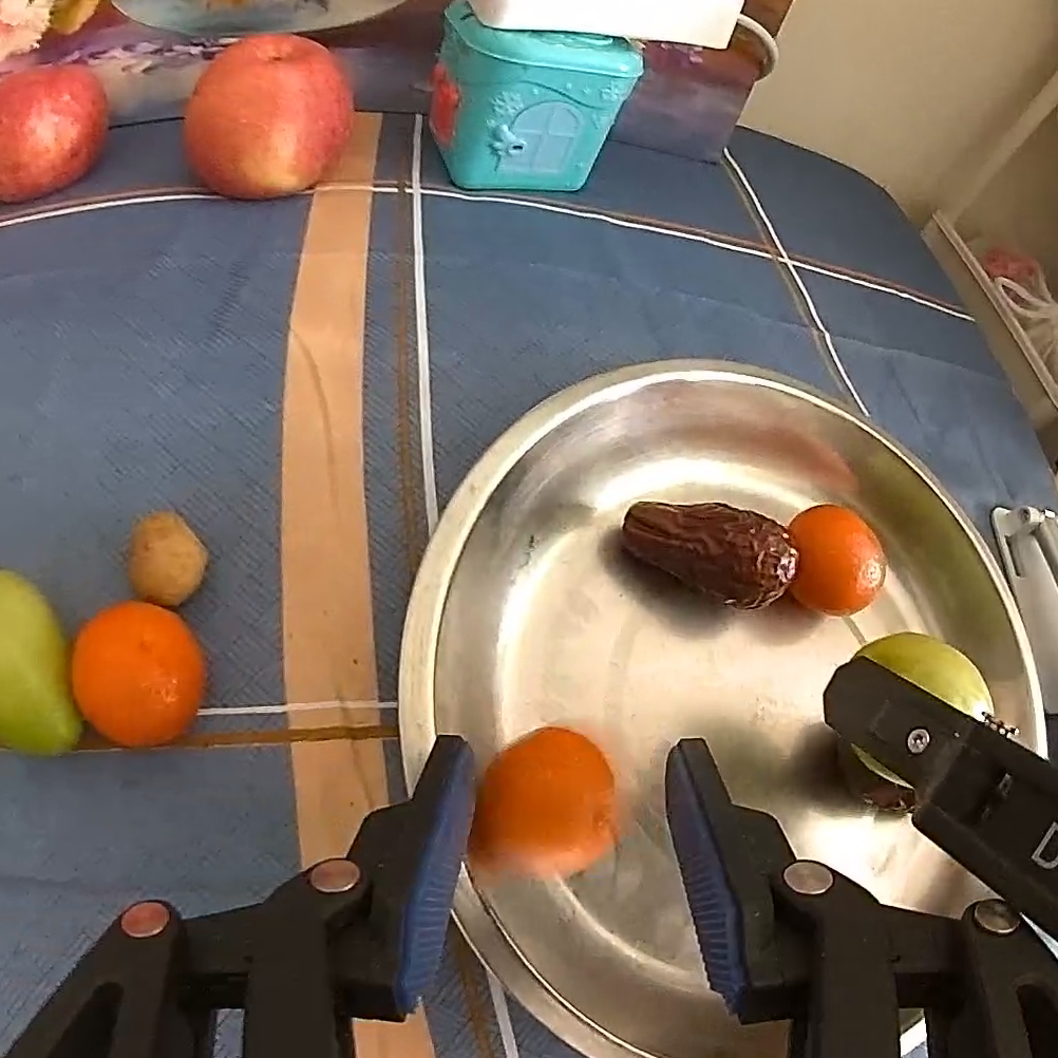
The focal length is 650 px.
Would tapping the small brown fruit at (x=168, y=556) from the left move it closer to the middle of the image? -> yes
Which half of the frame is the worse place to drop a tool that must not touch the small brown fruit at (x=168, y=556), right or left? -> left
